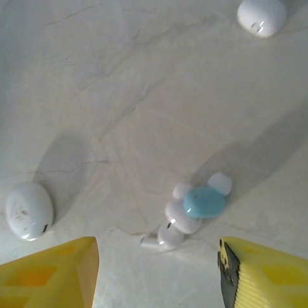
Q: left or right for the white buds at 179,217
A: That's right.
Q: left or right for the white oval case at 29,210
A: That's left.
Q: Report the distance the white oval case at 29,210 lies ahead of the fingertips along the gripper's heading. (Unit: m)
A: 0.091 m from the fingertips.
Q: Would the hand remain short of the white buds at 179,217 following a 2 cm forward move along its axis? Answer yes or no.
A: Yes
